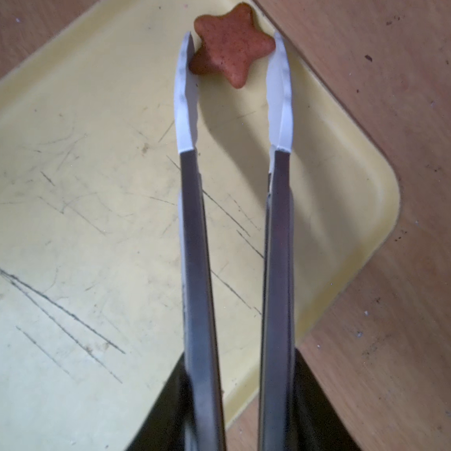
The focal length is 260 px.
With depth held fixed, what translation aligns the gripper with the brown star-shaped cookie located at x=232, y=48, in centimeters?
0.3 to the left, then 9.9 up
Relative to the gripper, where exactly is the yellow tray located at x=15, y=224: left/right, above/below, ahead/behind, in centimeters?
12.7 to the left, then 1.4 up, then 7.0 forward
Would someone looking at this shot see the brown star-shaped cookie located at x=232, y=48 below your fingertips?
no
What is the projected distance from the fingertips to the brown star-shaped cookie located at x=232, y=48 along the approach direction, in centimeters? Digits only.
12.1
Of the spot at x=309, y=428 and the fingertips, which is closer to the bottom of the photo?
the spot at x=309, y=428
